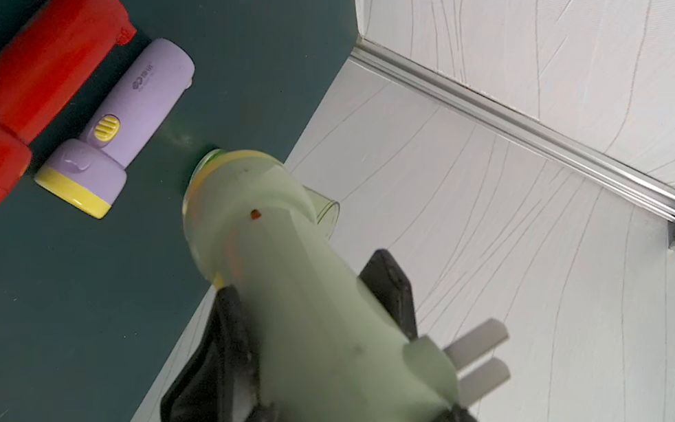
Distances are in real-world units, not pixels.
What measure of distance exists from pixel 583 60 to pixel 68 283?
0.567m

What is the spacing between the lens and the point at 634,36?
0.450 meters

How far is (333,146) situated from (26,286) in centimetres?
46.9

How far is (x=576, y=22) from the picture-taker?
1.568 ft

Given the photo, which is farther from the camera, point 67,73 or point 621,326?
point 621,326

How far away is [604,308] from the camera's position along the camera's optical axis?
2.115 feet

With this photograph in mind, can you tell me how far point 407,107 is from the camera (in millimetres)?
743

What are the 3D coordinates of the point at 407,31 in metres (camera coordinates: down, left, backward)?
(-0.254, -0.106, -0.671)

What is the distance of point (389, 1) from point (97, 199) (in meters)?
0.484

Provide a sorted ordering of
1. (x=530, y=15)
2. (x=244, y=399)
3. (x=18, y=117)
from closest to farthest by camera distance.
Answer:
(x=244, y=399) → (x=18, y=117) → (x=530, y=15)

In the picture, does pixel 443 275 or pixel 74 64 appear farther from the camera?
pixel 443 275

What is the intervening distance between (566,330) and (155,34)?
2.016ft

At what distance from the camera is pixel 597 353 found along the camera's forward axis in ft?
2.076

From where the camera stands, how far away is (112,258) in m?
0.421

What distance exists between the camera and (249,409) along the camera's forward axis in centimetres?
9.7

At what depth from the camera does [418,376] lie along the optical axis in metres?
0.088

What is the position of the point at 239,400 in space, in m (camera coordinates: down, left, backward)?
(0.035, 0.019, -0.097)

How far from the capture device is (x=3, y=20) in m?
0.240

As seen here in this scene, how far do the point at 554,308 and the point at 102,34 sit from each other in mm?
630

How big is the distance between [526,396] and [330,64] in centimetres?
50.7

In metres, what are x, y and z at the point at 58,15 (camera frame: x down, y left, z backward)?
(-0.096, 0.144, -0.242)

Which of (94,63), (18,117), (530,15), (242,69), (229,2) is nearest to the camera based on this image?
(18,117)

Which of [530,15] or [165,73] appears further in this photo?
[530,15]
